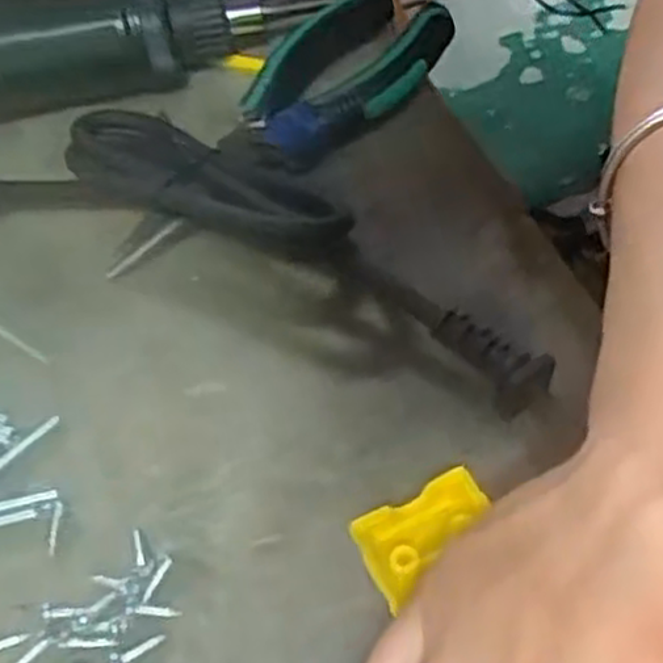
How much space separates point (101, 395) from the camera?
28.9 centimetres

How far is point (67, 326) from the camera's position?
30.9 cm

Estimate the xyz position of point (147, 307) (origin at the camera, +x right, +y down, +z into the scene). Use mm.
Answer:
(-59, -8, 307)

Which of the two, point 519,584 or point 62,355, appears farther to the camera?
point 62,355

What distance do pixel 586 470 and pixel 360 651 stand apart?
0.264ft

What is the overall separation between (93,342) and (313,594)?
0.379ft

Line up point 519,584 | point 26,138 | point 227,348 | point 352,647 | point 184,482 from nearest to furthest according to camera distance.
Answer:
point 519,584
point 352,647
point 184,482
point 227,348
point 26,138

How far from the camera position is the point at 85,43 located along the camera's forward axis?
34.7 cm

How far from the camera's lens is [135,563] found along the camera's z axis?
0.249 metres

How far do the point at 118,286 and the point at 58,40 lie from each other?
0.103 metres

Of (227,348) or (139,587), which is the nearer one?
(139,587)

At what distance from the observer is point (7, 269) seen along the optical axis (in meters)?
0.327

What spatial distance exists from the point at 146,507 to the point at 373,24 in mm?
219

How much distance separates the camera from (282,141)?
0.327 metres

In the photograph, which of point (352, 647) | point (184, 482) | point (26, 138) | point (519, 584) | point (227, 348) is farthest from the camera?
point (26, 138)

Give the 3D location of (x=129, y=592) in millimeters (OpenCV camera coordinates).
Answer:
(-51, 66, 242)

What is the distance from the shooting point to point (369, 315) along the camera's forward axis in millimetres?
289

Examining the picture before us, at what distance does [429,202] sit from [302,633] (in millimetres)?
159

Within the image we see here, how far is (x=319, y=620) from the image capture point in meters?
0.235

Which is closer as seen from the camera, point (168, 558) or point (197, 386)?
point (168, 558)

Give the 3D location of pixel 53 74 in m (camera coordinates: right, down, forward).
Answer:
(-0.103, -0.096, 0.353)

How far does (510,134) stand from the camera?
1555 mm

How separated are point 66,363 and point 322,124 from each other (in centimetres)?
12.0
